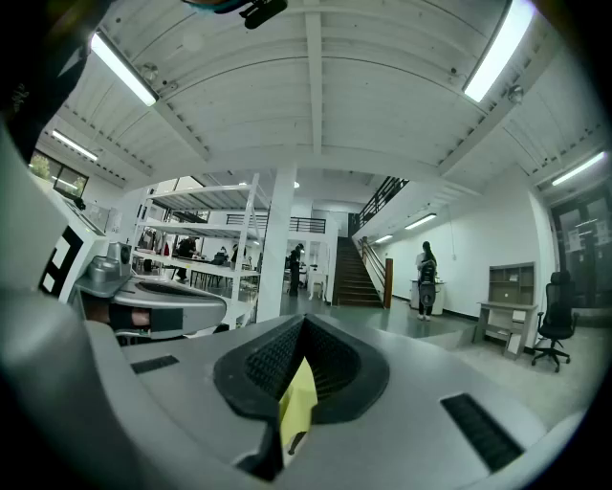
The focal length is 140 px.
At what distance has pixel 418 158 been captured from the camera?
174.1 centimetres

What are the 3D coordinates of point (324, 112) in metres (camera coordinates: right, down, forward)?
(0.222, -1.552, 1.360)

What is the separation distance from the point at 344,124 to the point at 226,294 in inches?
168.35

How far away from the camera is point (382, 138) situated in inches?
62.50

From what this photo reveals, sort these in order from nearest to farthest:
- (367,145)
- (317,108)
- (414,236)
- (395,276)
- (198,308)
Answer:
1. (198,308)
2. (317,108)
3. (367,145)
4. (414,236)
5. (395,276)

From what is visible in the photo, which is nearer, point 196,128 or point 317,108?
point 317,108

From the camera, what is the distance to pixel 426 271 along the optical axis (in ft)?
8.06

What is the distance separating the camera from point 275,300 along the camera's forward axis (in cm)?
164.7

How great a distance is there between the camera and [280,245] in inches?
67.43

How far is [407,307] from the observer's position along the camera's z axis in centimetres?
318.4

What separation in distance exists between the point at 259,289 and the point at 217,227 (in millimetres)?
824

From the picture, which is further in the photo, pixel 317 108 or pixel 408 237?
pixel 408 237

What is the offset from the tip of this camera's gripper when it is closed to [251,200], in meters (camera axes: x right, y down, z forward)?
(-0.518, -0.462, 1.196)

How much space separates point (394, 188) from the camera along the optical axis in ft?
11.79

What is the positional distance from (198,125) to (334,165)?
2086mm

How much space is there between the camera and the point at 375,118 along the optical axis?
131.7 centimetres

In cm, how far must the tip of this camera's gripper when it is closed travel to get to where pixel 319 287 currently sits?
439.5

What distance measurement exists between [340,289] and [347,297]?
0.985ft

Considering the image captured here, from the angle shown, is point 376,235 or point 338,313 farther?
point 376,235

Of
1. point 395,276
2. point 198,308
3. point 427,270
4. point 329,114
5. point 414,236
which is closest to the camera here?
point 198,308

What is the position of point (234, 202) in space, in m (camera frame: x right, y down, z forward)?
(-0.942, -0.542, 1.764)

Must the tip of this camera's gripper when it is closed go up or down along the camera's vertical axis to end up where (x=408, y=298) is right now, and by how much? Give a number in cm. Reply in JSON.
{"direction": "down", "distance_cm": 164.8}

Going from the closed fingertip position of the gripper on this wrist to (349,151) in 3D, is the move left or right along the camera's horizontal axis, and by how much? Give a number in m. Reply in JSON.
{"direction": "right", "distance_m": 0.658}

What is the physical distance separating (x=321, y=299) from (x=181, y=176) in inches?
179.57

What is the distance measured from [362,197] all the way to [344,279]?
491.9 cm

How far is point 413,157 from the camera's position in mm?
1752

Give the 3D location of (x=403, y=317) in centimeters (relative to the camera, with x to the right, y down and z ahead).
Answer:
(204.4, 155.8, 251.4)
